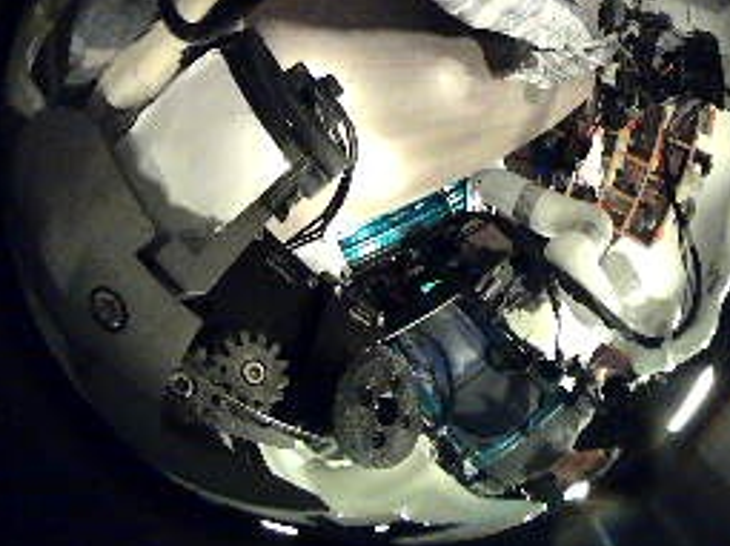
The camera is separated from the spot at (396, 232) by 465 mm.
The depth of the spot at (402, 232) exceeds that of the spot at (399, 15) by 369 mm.
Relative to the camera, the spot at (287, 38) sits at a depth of 104 mm.
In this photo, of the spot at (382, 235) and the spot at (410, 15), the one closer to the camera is the spot at (410, 15).
